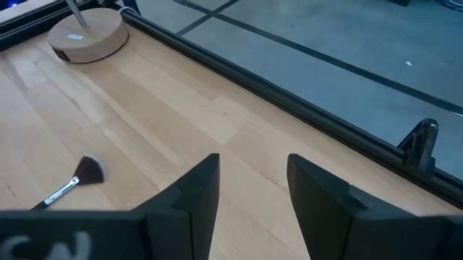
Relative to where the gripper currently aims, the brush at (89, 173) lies nineteen centimetres left and ten centimetres down.
